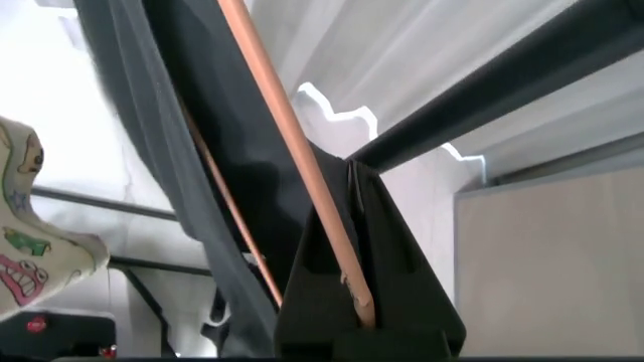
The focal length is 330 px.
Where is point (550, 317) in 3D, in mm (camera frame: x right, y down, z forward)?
(716, 425, 985)

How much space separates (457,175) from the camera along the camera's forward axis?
144.9 centimetres

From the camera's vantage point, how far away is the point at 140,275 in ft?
3.031

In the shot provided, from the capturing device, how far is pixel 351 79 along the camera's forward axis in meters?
1.128

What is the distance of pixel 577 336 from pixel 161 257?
1.226 metres

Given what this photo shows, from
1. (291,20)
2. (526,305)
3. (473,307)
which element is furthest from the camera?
(473,307)

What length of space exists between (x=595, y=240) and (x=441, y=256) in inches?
20.74

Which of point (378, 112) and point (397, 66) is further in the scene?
point (378, 112)

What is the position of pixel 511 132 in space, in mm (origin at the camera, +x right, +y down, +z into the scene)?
(759, -188, 1270)

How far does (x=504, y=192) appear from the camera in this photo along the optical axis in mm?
1245

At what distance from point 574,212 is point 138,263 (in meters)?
1.334

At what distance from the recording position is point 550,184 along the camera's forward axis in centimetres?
110.0

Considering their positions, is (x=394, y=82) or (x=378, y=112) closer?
(x=394, y=82)

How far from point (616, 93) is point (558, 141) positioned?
0.835ft

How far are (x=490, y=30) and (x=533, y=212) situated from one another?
65.3 centimetres

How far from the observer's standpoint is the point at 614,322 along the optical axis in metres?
0.850

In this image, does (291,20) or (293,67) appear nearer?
(291,20)

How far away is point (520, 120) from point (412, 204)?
50.6 centimetres

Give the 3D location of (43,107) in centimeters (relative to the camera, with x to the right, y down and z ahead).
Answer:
(-80.0, -21.1, 93.1)

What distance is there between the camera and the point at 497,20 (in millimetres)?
806

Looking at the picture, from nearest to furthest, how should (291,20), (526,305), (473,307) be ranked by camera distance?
(291,20)
(526,305)
(473,307)

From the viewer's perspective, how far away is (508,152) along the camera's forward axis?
139.5cm

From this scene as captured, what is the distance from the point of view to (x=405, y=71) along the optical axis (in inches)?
41.15
